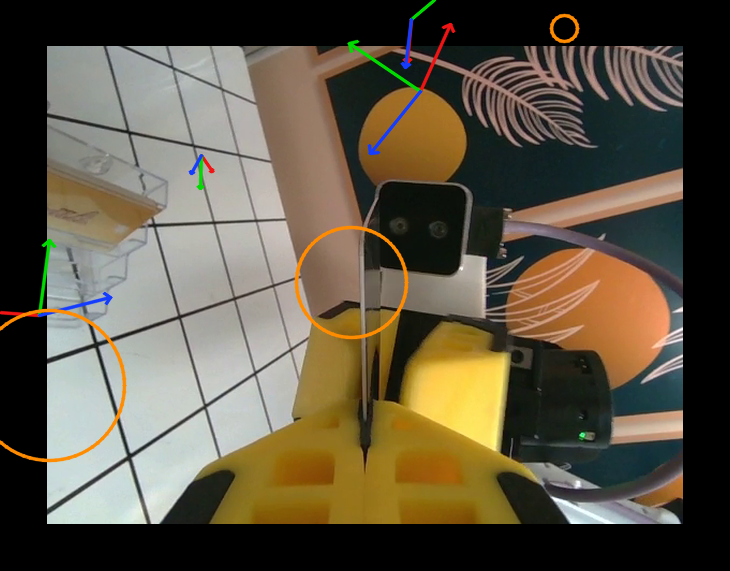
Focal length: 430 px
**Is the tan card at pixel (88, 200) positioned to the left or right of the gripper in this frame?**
Left, that's it.

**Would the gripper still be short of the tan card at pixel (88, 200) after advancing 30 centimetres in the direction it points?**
Nope

